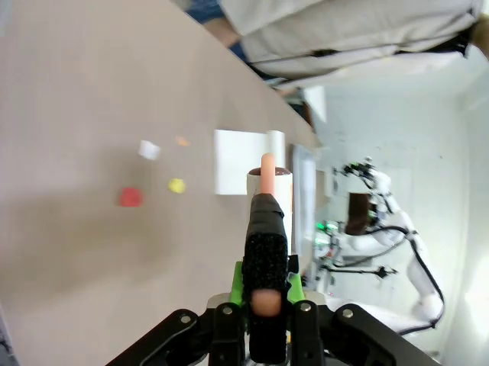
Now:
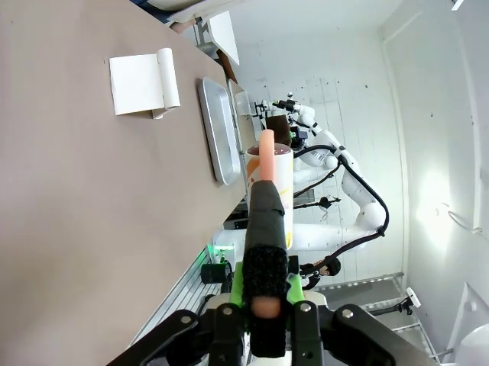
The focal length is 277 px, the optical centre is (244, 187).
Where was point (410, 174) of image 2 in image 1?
[468, 254]
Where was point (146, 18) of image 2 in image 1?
[253, 80]
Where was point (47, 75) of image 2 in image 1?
[154, 150]
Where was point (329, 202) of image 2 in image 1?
[386, 272]
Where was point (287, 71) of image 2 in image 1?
[366, 130]
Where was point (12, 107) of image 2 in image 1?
[112, 187]
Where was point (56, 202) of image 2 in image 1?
[147, 287]
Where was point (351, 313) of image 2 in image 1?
on the gripper
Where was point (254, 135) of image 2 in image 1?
[324, 191]
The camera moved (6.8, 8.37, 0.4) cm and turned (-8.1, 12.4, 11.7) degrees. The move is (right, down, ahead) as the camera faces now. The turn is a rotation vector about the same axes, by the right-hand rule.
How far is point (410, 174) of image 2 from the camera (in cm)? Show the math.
In image 1: (468, 254)
Lens distortion: too large to triangulate
Depth ≈ 332.3 cm
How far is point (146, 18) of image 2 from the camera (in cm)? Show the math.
In image 1: (253, 80)
Lens distortion: too large to triangulate
Depth ≈ 52.4 cm
